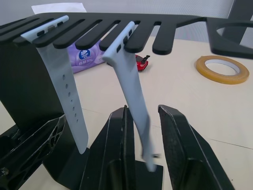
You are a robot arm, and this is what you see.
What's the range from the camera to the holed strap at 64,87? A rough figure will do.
Approx. 9 centimeters
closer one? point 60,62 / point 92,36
Point 92,36
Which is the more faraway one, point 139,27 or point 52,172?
Point 52,172
